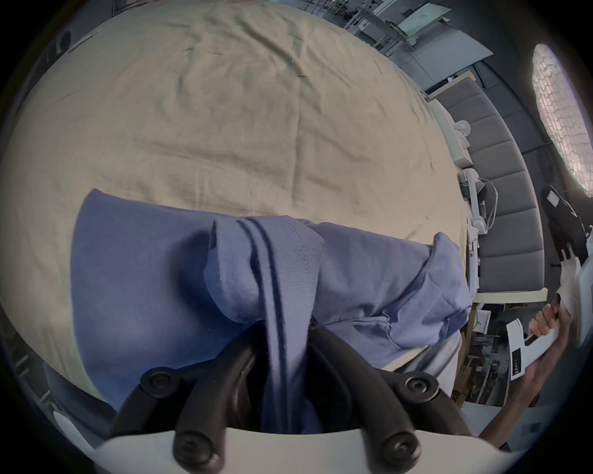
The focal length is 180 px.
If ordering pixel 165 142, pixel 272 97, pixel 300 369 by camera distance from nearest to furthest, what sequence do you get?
pixel 300 369
pixel 165 142
pixel 272 97

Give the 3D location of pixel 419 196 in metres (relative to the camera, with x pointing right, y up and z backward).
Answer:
(0.197, 0.066, -0.231)

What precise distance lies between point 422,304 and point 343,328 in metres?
0.094

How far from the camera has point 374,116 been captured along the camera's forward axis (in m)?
0.212

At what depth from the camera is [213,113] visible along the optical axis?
108mm

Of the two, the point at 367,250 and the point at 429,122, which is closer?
the point at 367,250

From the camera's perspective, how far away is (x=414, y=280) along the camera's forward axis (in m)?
0.152

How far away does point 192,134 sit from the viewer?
3.94 inches

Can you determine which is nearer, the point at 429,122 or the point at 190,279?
the point at 190,279

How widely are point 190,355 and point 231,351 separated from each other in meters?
0.060

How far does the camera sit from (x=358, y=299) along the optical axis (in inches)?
5.09

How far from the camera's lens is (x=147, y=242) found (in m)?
0.085

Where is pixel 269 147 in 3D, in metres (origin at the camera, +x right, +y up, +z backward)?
(-0.021, 0.071, -0.126)

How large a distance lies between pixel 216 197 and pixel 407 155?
0.295 m

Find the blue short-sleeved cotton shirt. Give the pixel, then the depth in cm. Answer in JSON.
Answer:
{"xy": [153, 275], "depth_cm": 8.5}

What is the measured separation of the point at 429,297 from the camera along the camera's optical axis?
149mm

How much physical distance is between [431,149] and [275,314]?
0.501 metres

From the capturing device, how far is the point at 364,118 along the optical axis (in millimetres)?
197
